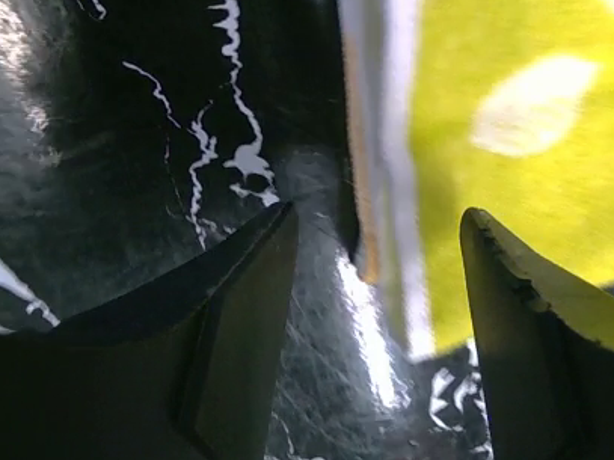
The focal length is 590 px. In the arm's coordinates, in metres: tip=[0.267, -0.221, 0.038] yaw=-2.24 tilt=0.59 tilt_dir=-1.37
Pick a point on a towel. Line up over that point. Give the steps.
Towel: pixel (605, 53)
Spot straight below the gripper: (377, 225)
Error right in the image ≈ 0.062 m
Error up in the image ≈ 0.039 m
Image right, in the arm's axes = (cos(yaw), sin(yaw)) = (cos(-2.24), sin(-2.24)) = (-0.620, -0.784)
Image up, in the arm's axes = (-sin(yaw), cos(yaw)) = (0.784, -0.620)
Move = error right × image right + error up × image up = 0.062 × (-0.620, -0.784) + 0.039 × (0.784, -0.620) = (-0.008, -0.073) m
Goal = tip + move = (0.267, -0.221) + (-0.008, -0.073) = (0.259, -0.294) m
Distance to move = √((-0.008)² + (-0.073)²) = 0.073 m
Lined up already (within 0.02 m)? 0.073 ≥ 0.02, so no
